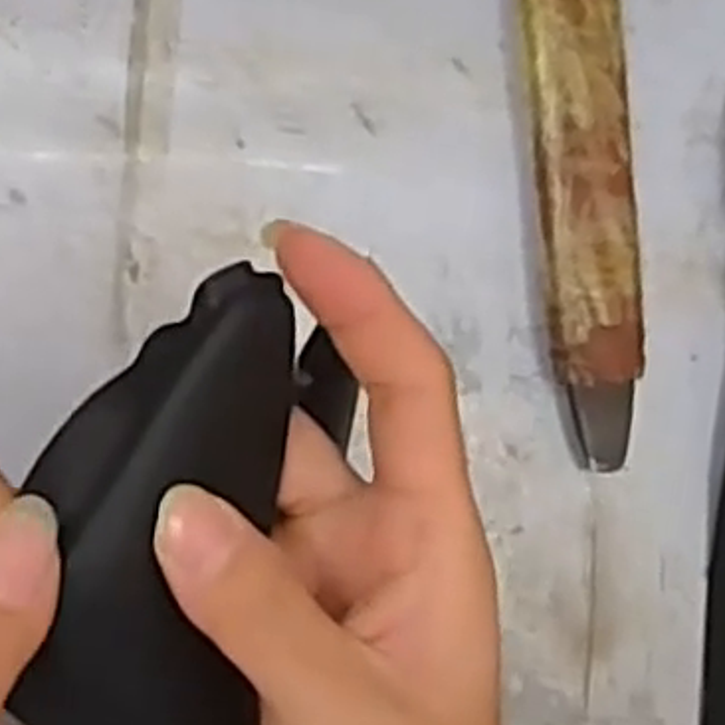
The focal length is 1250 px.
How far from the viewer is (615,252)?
18.92 inches

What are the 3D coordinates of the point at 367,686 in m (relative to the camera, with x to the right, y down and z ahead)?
(0.001, 0.072, 0.279)

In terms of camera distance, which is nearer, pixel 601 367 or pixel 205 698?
pixel 205 698

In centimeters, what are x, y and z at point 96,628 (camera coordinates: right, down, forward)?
(-5.9, 6.0, 27.3)

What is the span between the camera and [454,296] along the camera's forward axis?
0.476 meters

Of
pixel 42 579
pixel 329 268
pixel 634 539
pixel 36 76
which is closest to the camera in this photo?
pixel 42 579

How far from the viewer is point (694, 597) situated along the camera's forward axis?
0.493 meters

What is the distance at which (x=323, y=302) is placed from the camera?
302 mm

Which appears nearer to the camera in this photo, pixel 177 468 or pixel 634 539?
pixel 177 468

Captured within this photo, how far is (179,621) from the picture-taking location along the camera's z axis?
27.9cm

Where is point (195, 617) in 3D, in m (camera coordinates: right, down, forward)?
(-0.038, 0.057, 0.276)

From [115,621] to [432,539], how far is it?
75mm

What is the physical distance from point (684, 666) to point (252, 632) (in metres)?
0.264

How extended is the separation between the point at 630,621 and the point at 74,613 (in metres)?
0.274

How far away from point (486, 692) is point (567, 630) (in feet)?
0.633

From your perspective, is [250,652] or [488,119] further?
[488,119]

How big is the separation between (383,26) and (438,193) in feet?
0.215

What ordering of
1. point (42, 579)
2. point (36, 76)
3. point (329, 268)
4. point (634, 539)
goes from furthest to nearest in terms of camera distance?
point (634, 539) > point (36, 76) > point (329, 268) > point (42, 579)

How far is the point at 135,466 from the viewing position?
275 millimetres

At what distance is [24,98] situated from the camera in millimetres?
441

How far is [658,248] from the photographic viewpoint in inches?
19.84

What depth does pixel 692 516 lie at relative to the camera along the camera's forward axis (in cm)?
49.4
